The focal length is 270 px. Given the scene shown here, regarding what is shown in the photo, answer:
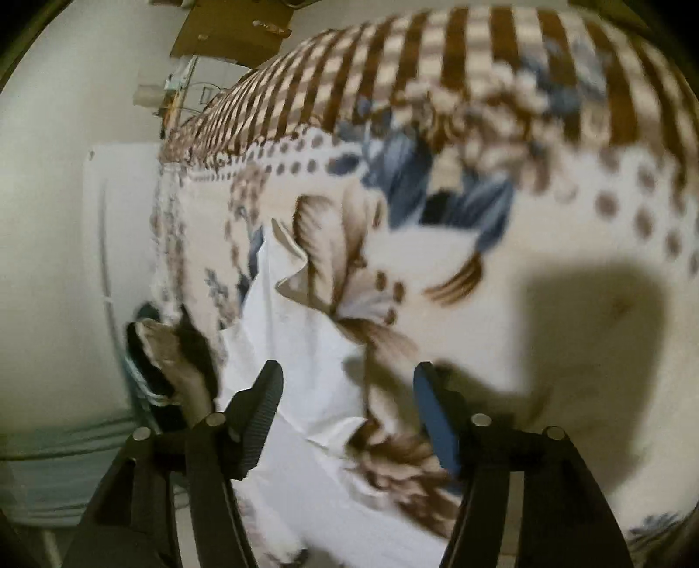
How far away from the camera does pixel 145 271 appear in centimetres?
117.4

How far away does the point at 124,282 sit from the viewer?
3.653ft

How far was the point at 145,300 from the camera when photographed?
4.026 feet

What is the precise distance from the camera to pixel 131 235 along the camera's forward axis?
3.463 ft

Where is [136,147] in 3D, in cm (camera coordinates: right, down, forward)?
(-106.8, -75.1, 89.6)

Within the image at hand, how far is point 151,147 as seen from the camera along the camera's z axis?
3.112ft

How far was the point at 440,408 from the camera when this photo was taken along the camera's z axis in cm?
8.0

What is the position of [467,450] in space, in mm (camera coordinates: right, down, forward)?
(35, 45, 62)

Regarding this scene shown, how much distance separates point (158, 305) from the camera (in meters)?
0.727

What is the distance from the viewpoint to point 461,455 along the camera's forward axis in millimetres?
62

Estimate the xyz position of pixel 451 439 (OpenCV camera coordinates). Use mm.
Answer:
(32, 43, 68)

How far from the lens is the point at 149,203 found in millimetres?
1061

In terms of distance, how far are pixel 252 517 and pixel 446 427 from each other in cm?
53.4
